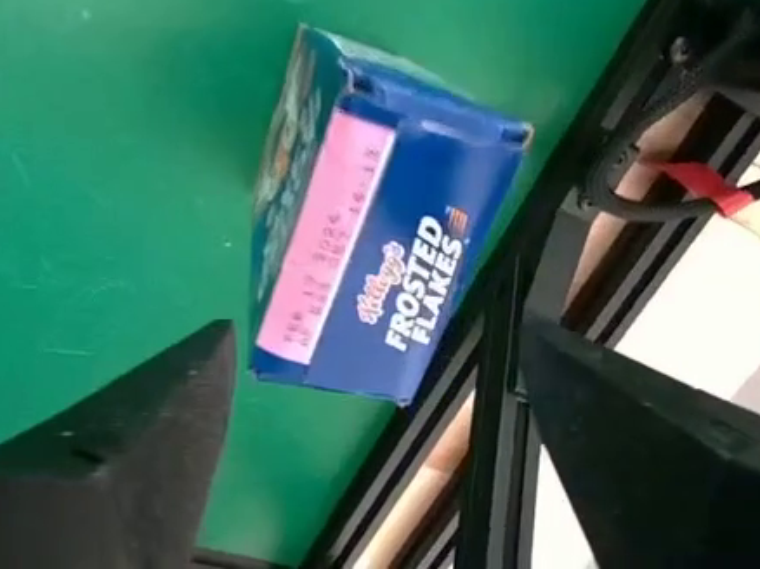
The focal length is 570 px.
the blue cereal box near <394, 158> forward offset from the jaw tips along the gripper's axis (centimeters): 1.1
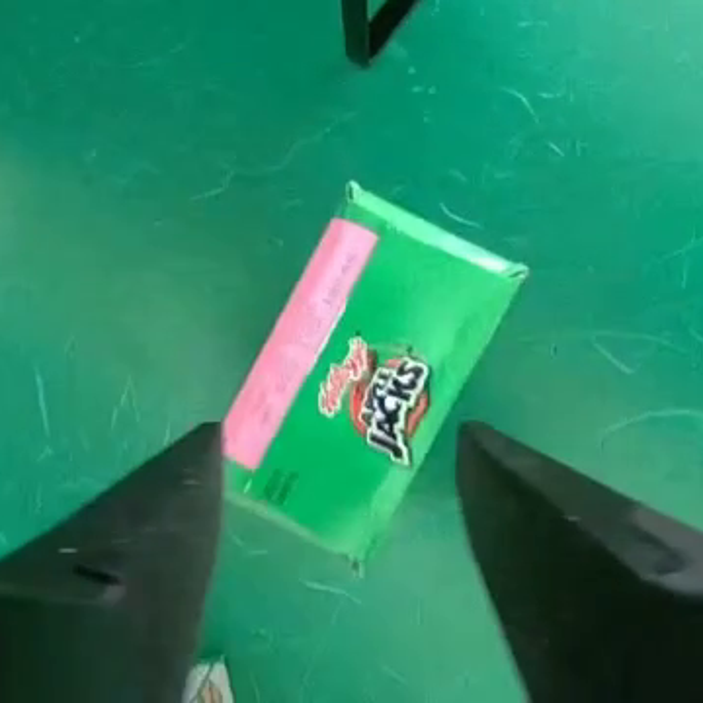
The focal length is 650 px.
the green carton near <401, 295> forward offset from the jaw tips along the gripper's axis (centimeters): 3.3
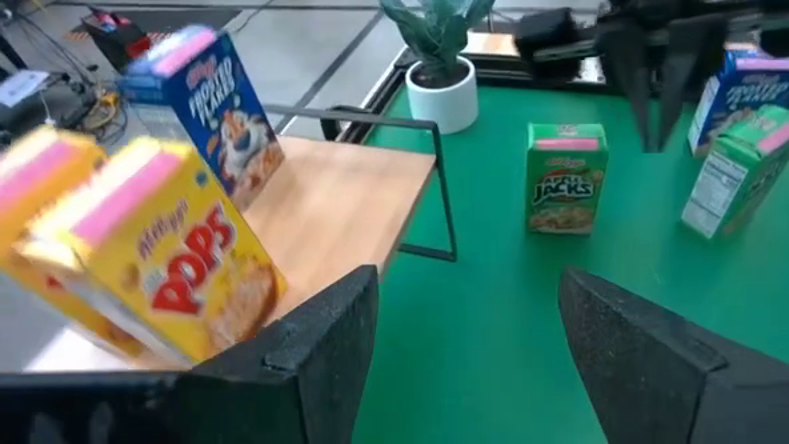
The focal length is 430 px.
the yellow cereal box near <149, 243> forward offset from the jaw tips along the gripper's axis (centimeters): 8.3
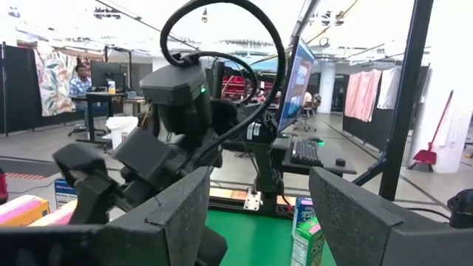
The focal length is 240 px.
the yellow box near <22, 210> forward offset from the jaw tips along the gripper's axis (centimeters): 14.0
